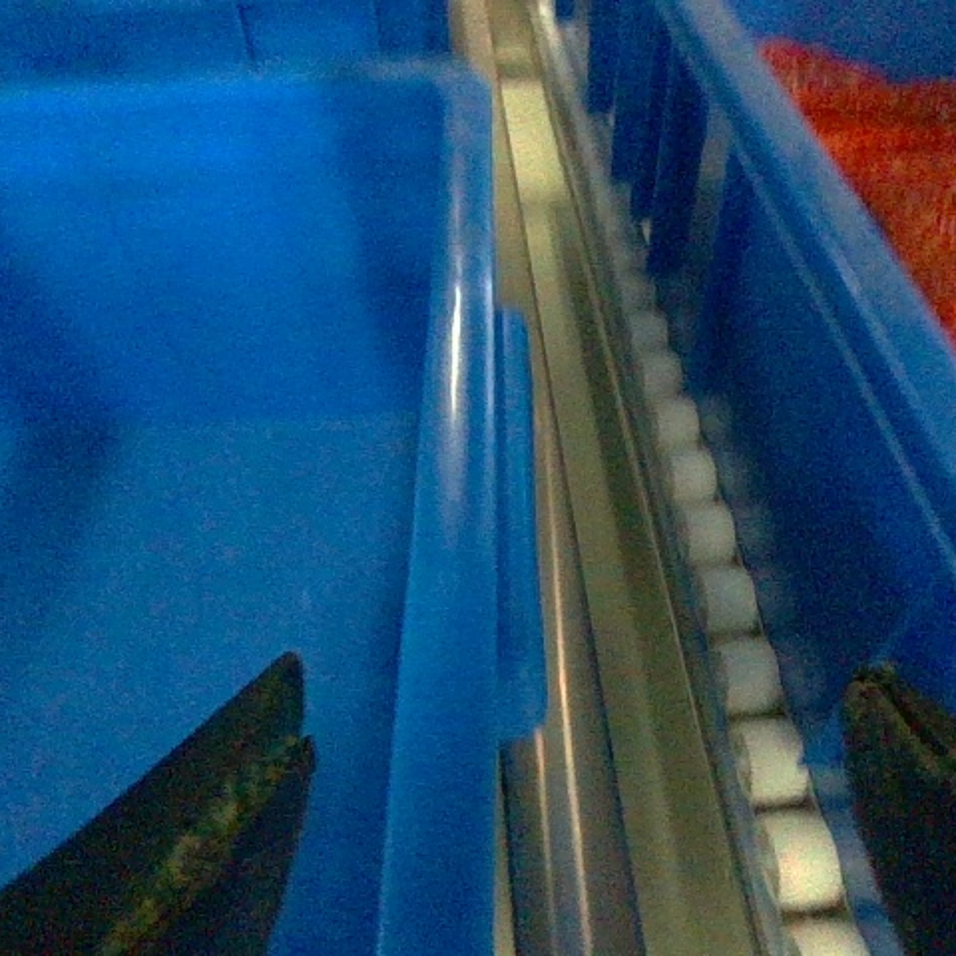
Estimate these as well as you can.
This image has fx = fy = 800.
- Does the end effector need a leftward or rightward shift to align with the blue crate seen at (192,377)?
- Left.
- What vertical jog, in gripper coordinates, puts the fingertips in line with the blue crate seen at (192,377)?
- Down by 6.3 centimeters.
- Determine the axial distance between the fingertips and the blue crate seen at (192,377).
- About 25.4 centimeters.
